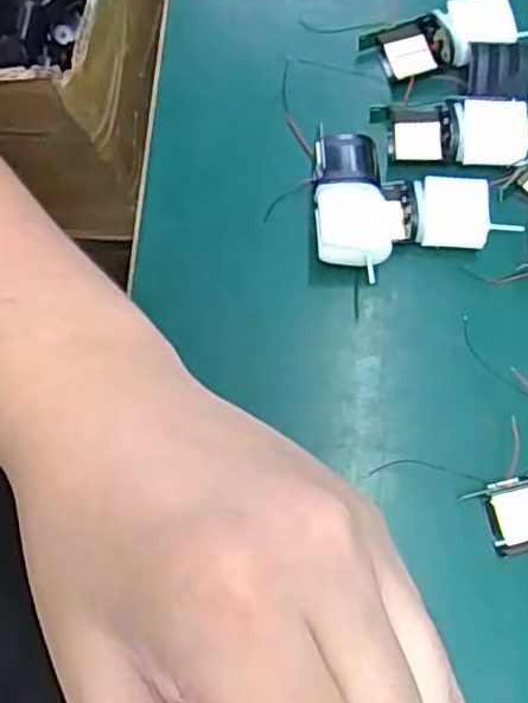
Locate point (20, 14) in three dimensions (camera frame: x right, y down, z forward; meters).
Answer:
(-0.190, -0.264, 0.584)

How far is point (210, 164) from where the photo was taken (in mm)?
415

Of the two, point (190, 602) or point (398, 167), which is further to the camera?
point (398, 167)

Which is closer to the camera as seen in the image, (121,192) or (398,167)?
(398,167)

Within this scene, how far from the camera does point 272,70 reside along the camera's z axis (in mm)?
423

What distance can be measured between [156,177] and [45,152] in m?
0.074

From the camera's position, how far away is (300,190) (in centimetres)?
40.7

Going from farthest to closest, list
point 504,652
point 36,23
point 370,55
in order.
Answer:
point 36,23
point 370,55
point 504,652

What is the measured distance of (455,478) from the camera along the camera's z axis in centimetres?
36.3

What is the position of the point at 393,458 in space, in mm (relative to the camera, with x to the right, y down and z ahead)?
(66, 54, 372)

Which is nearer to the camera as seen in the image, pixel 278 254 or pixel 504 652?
pixel 504 652

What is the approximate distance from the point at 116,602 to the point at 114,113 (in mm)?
335

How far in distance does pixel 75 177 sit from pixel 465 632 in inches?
13.47

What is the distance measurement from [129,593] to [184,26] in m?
0.385

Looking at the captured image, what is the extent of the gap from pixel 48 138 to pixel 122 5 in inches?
3.43

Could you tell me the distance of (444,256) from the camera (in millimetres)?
393

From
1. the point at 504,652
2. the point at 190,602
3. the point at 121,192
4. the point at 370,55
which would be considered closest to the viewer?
the point at 190,602

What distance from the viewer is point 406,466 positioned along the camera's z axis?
0.368 m

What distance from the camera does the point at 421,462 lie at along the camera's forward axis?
14.45 inches

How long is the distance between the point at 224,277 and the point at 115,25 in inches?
6.41

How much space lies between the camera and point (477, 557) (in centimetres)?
35.8

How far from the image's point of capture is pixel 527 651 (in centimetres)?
34.5

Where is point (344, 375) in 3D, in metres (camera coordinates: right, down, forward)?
(0.043, 0.012, 0.385)
